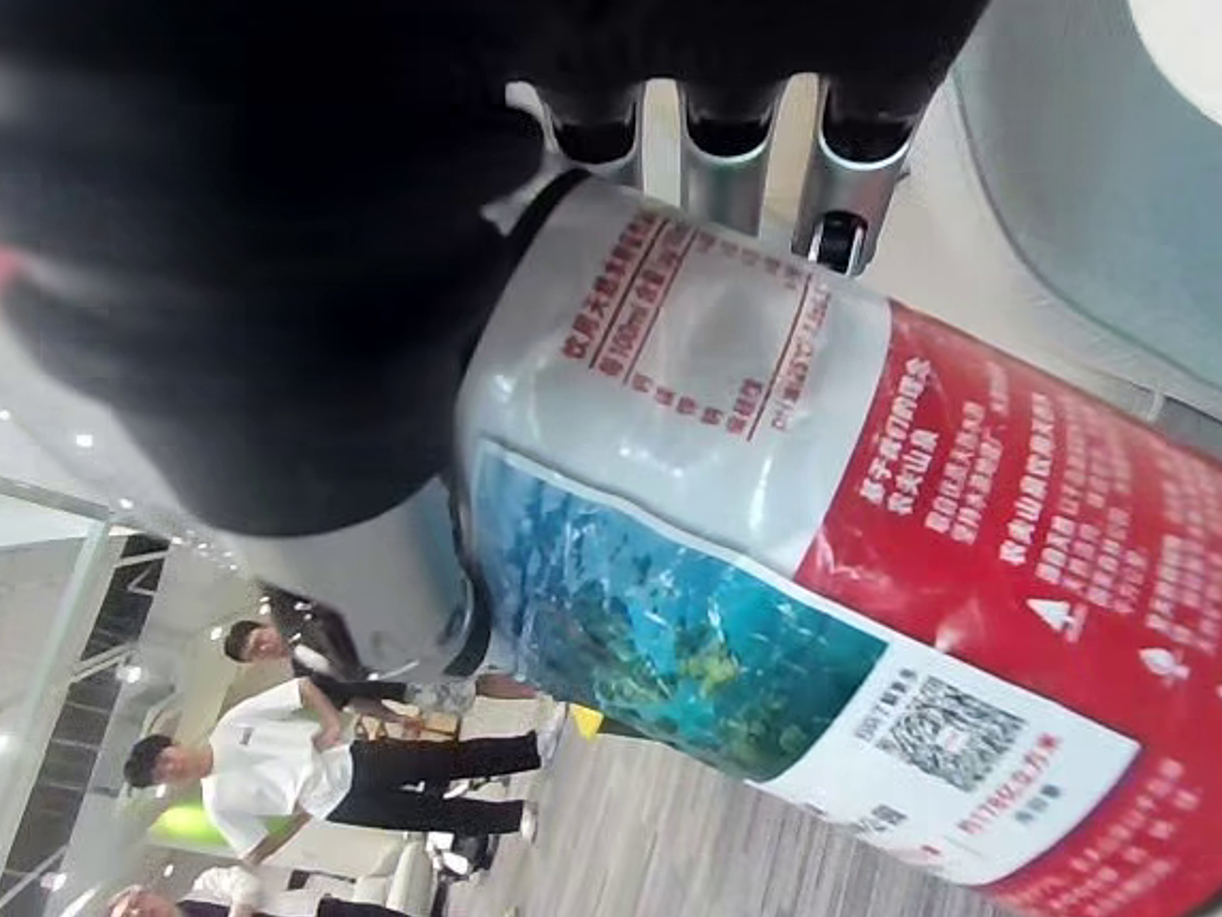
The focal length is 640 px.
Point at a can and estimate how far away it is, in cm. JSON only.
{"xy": [785, 527], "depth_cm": 7.5}
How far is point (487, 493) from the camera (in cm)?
7.8
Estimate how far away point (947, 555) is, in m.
0.076
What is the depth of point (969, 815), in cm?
7.9
